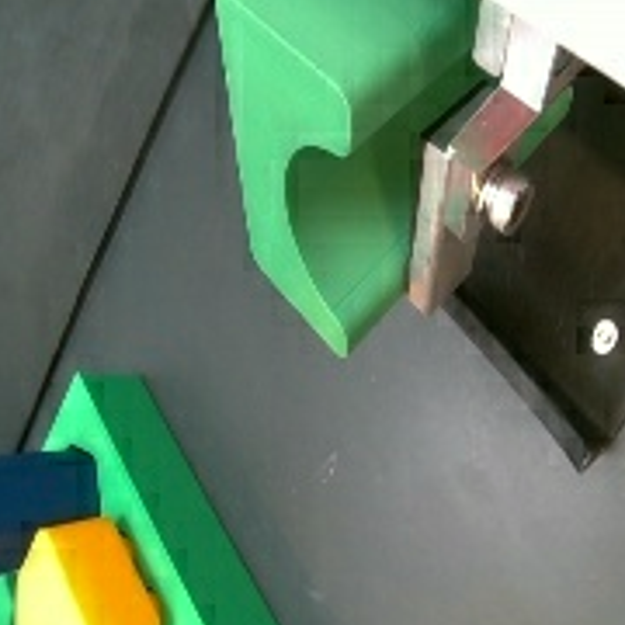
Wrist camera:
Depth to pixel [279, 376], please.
~13.1 in
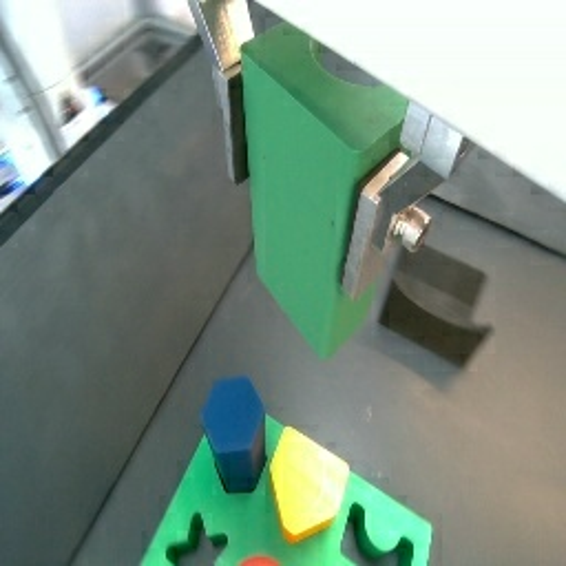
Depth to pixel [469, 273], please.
~19.1 in
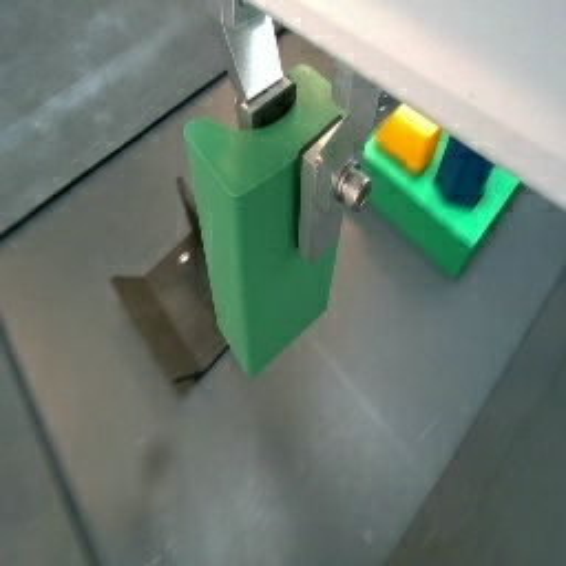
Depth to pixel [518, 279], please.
~15.2 in
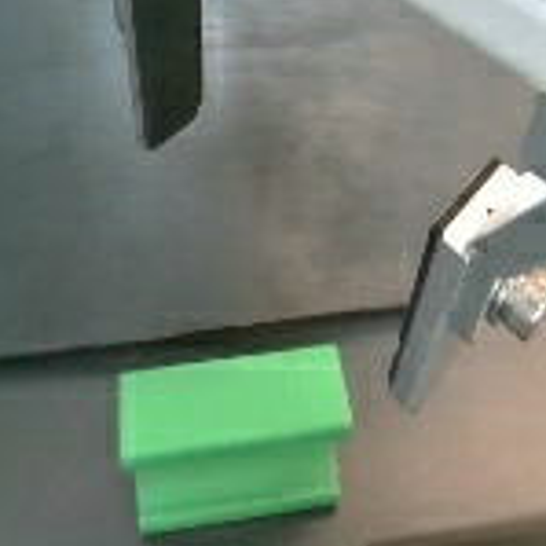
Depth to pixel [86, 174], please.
~12.7 in
